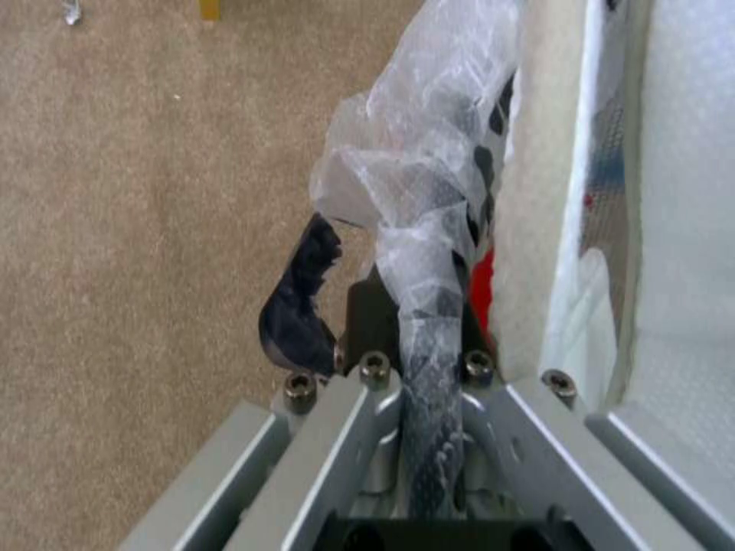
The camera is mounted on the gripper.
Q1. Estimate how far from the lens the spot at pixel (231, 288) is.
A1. Estimated at 0.430 metres.

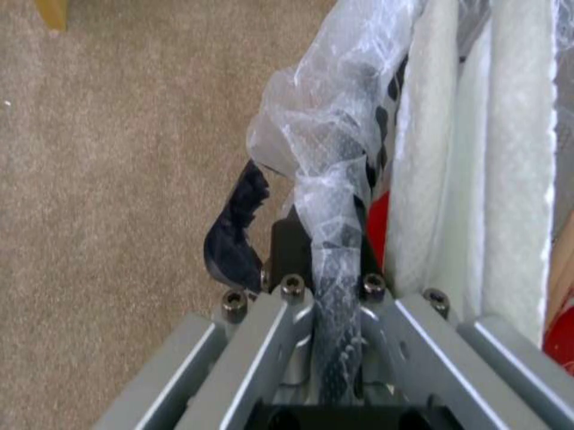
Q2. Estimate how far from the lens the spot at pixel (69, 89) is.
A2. Estimated at 0.427 metres.

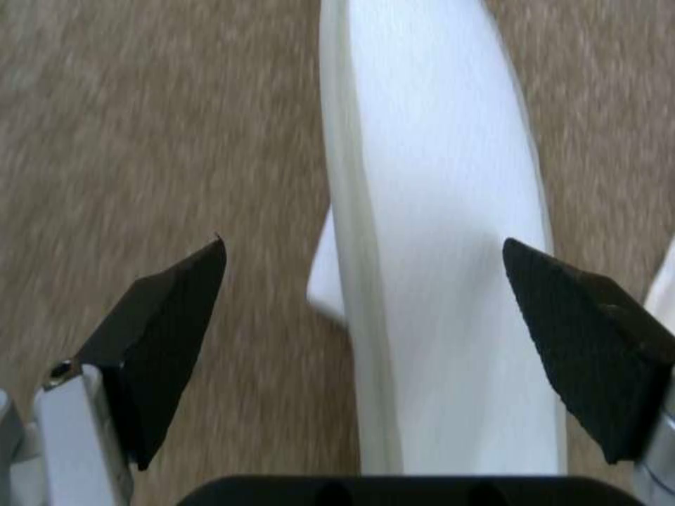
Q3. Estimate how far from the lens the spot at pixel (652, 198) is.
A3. Estimated at 0.183 metres.

